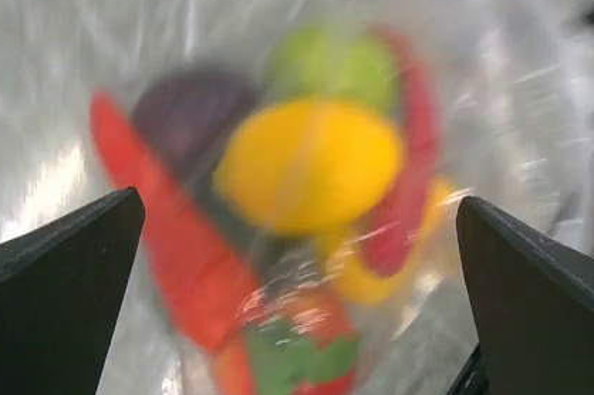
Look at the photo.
The bag at pixel (506, 54) is to the right of the end effector, true? Yes or no?
yes
Are the gripper fingertips closer than 8 cm to the fake food at pixel (305, 159)? Yes or no?
no
how far ahead of the gripper tips is the bag at pixel (506, 54) along its axis
22.1 cm
